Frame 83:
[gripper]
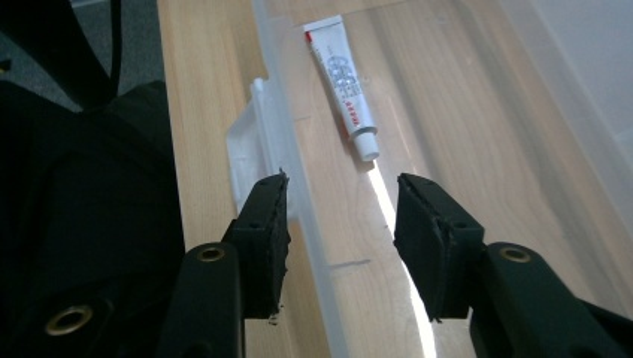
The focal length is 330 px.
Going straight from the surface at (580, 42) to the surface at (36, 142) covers 0.440 meters.
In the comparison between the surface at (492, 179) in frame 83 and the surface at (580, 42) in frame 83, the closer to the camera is the surface at (492, 179) in frame 83.
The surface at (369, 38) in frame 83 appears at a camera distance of 0.276 meters.
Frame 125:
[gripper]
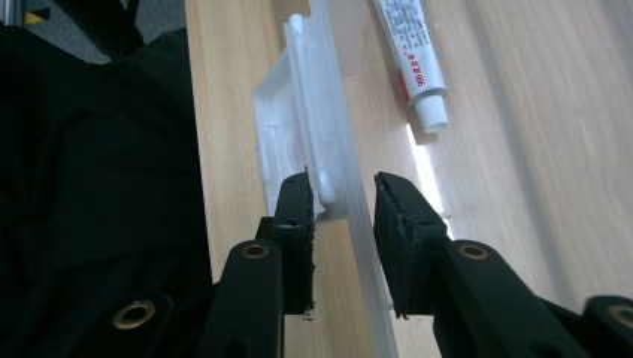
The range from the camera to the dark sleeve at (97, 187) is 0.206 meters.
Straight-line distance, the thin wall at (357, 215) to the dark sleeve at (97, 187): 0.195 meters.
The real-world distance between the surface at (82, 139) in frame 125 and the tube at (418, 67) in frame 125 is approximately 0.216 meters.
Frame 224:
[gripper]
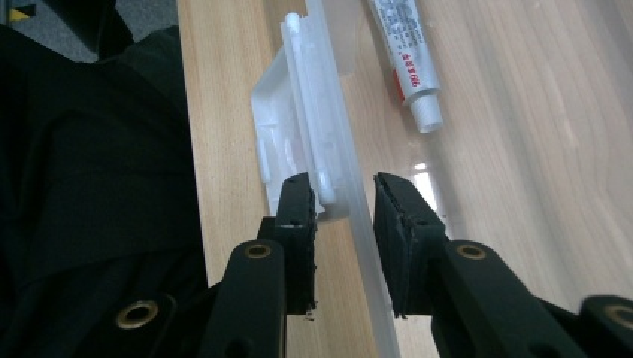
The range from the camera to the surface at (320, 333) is 0.173 meters.
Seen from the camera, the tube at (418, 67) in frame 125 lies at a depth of 0.174 meters.
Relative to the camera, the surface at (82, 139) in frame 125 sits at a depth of 0.214 meters.
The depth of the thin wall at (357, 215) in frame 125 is 0.081 meters.
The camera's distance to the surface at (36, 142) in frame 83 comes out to 0.245 meters.
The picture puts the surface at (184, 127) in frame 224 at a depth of 0.276 meters.
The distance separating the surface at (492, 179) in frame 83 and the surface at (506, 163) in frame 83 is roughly 0.018 meters.
